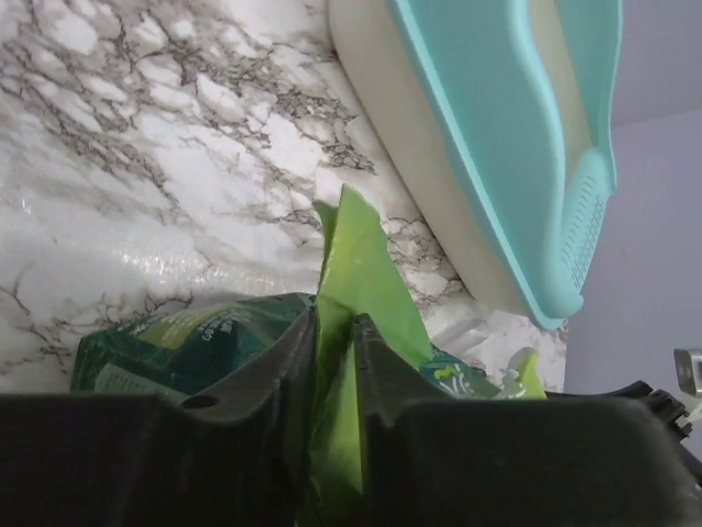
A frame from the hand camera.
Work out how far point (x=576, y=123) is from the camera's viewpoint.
Maybe 58.9 cm.
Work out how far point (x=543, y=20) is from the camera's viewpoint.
Maybe 52.9 cm.
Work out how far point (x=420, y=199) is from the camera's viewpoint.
Maybe 43.9 cm.
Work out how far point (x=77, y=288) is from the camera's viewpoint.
Maybe 24.1 cm.
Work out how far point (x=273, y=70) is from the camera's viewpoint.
Maybe 33.6 cm.
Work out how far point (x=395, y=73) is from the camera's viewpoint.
Maybe 34.0 cm.
